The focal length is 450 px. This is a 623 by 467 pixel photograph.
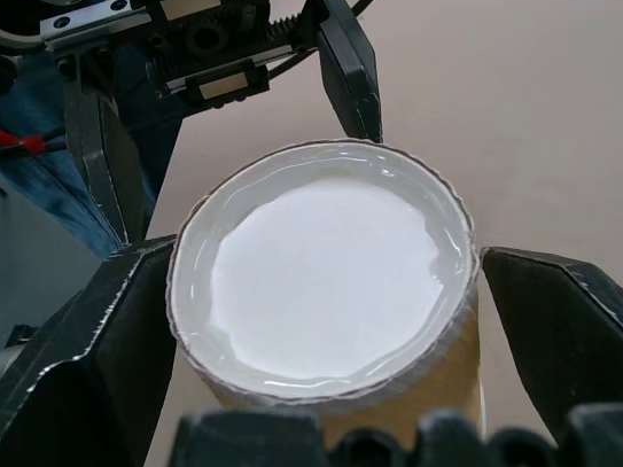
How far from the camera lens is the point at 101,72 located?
5.93 inches

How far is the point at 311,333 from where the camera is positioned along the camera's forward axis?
0.244 ft

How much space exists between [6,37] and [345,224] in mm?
263

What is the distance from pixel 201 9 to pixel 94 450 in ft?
0.449

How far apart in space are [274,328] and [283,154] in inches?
1.49

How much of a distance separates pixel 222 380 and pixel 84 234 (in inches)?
35.47

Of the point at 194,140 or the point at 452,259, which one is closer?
the point at 452,259

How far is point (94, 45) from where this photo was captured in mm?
146

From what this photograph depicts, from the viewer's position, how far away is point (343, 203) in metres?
0.091

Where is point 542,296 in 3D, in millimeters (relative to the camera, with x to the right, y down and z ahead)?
(40, 11, 79)

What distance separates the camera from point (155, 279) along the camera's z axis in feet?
0.274

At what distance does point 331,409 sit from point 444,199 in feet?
0.135

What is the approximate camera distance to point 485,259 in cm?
9.8

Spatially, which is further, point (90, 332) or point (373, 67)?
point (373, 67)

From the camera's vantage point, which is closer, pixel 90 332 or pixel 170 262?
pixel 90 332

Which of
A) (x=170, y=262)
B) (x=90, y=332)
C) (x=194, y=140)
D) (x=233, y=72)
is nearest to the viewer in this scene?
(x=90, y=332)

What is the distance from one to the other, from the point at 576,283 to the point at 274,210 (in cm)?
5.5

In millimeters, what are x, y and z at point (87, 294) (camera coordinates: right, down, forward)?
(-35, 9, 70)

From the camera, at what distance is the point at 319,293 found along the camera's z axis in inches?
3.12

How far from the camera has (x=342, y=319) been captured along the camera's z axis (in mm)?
75

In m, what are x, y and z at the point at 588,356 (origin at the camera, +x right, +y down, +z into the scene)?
(0.041, 0.018, 0.068)

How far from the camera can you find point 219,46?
0.167m

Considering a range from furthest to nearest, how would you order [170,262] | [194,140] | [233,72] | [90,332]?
[194,140]
[233,72]
[170,262]
[90,332]
